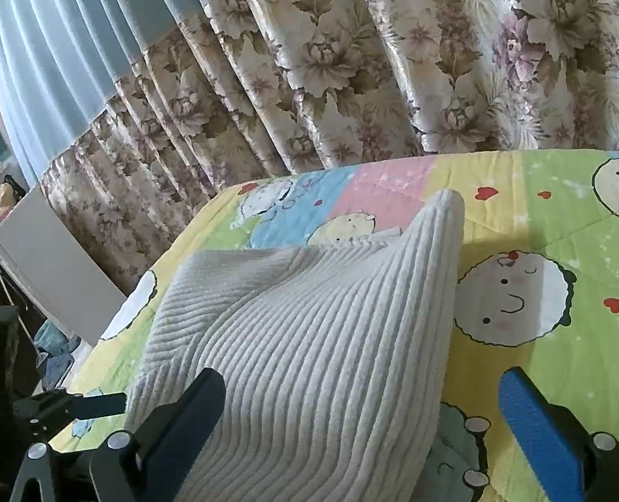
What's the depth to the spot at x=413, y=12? 17.4 inches
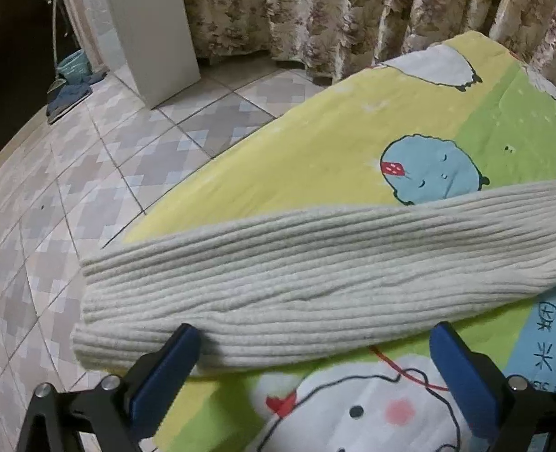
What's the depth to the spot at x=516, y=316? 4.4 inches
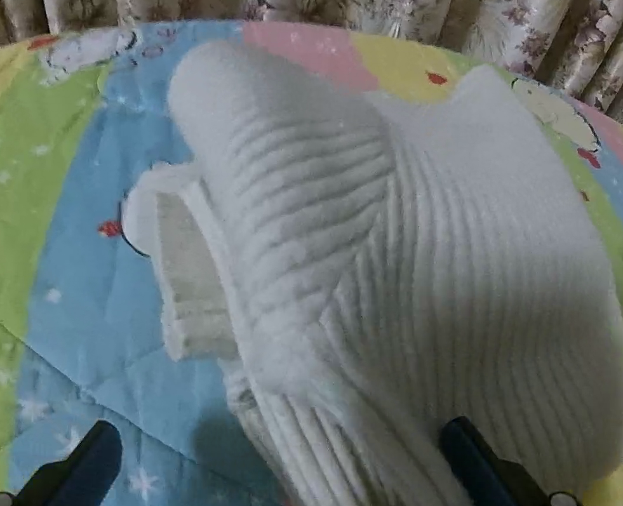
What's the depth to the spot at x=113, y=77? 10.5 inches
